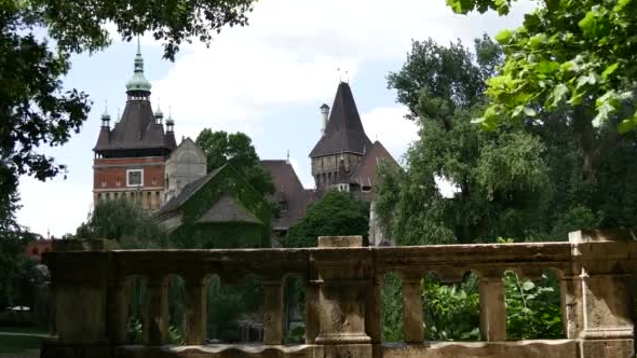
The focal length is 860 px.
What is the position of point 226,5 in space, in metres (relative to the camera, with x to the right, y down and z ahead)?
(-1.47, -2.77, 13.65)

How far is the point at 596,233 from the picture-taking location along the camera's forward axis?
703 centimetres

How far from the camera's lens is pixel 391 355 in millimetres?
6965

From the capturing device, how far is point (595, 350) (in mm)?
6885

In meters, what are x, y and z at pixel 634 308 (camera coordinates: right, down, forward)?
(2.58, 1.06, 6.99)

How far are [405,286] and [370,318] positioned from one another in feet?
1.30

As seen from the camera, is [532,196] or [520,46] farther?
[532,196]

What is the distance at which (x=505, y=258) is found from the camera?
23.2 feet

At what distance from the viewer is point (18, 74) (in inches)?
512

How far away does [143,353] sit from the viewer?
7.07 metres

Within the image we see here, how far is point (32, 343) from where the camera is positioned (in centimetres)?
3512

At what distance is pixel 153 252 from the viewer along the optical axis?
7210mm

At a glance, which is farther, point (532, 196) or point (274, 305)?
point (532, 196)

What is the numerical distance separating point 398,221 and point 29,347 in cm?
1509

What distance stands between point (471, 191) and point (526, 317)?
26.6 metres

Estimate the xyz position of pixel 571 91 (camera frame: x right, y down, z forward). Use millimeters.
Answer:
(1768, -614, 5979)

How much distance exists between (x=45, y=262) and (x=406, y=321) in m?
3.03

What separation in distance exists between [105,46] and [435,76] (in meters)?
28.8

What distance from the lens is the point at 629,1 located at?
5.17 metres

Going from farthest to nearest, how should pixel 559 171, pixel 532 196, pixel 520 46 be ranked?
1. pixel 559 171
2. pixel 532 196
3. pixel 520 46

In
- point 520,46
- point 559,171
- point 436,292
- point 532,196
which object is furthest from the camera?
point 559,171

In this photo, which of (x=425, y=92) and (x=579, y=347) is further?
(x=425, y=92)

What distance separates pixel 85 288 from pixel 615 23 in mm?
4634
